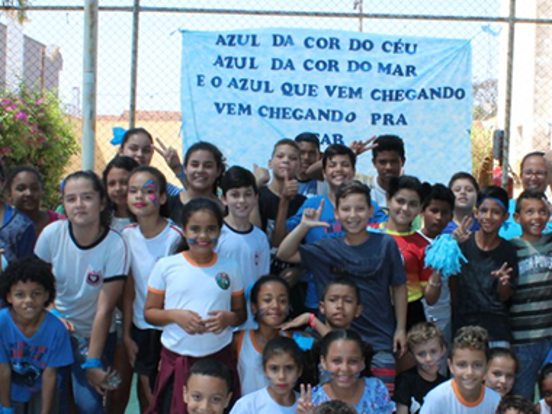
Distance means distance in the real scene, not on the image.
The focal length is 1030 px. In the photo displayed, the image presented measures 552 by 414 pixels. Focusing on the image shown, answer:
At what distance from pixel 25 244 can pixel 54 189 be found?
52.3 ft

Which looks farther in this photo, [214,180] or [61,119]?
[61,119]

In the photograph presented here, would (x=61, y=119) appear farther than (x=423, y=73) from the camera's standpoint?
Yes

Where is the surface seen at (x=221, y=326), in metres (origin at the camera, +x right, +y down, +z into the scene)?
(-0.24, 0.53, 4.55)

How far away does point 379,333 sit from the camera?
15.5ft

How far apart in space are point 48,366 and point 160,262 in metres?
0.67

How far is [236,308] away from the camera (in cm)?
464

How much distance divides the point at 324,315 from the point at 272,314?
0.89ft

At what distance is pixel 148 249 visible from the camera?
493 centimetres

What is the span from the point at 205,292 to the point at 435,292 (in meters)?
1.13

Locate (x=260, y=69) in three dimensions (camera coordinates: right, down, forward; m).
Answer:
(-0.11, -0.99, 7.47)

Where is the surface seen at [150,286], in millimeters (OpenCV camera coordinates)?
(-564, 360, 4636)

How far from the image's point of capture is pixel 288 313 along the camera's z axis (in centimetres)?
461

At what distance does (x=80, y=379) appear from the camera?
4.71m

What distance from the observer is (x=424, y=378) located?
4.81m

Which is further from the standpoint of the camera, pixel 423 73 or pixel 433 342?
pixel 423 73

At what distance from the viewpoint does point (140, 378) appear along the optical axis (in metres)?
5.22

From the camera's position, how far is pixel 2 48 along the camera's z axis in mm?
30853

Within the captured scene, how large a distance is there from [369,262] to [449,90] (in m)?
3.09

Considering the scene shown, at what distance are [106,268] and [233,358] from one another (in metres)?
0.72

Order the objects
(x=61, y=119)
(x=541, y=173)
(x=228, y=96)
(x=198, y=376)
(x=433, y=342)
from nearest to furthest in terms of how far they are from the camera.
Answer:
(x=198, y=376) → (x=433, y=342) → (x=541, y=173) → (x=228, y=96) → (x=61, y=119)

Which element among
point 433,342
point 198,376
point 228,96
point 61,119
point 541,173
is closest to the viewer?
point 198,376

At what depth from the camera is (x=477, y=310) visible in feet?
16.6
